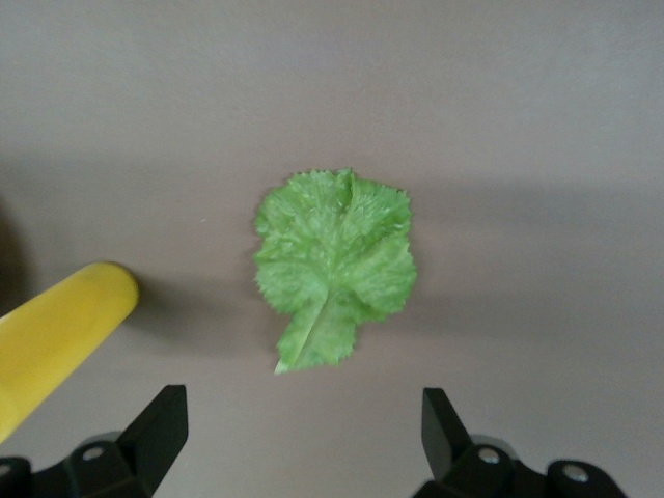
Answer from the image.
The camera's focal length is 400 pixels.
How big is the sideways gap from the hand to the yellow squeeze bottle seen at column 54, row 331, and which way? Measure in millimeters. 142 millimeters to the left
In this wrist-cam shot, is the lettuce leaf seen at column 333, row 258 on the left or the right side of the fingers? right
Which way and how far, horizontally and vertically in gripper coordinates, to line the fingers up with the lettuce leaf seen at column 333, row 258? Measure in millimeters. 11 millimeters to the right and 40 millimeters up
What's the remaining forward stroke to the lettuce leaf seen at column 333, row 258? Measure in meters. 0.13 meters
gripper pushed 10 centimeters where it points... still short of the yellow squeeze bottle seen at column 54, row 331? nope
